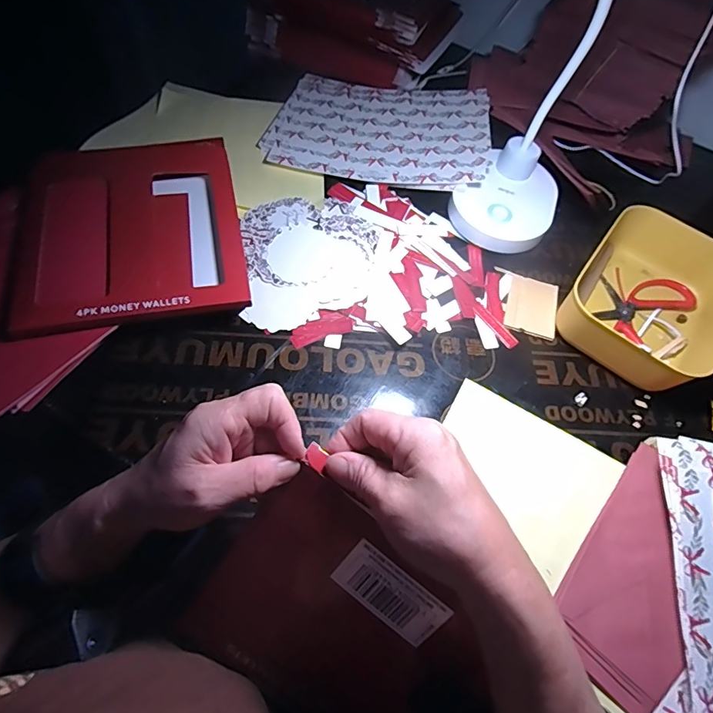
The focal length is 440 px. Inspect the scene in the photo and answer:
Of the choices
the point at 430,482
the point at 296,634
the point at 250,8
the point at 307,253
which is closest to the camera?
the point at 430,482

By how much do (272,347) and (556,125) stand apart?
0.509 m

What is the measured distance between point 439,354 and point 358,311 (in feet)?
0.300

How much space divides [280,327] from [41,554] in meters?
0.248

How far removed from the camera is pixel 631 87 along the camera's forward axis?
550 millimetres

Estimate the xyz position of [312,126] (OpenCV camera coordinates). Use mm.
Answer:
(-58, -302, 574)

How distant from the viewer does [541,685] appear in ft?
0.671

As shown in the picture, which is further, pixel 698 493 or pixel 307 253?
pixel 307 253

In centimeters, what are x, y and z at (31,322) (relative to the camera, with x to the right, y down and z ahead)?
(-26.1, -2.7, 34.6)

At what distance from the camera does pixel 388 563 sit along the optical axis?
10.75 inches

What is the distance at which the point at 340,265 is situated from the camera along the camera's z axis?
0.459 meters

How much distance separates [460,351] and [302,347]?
15.6 cm

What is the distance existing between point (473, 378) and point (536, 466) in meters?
0.095

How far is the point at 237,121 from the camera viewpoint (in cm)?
57.3

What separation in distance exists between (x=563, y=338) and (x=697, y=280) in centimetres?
18.3

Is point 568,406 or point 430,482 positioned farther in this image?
point 568,406

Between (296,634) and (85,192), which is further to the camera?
(85,192)

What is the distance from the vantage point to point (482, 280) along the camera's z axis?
1.586 ft

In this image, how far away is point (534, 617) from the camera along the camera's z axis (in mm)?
207

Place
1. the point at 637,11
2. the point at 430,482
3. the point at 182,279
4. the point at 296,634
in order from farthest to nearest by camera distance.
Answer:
the point at 637,11, the point at 182,279, the point at 296,634, the point at 430,482

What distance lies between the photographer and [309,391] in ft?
1.309

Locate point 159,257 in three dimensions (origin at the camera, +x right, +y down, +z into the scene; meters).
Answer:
(-0.182, -0.091, 0.399)

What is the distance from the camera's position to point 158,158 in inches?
18.23
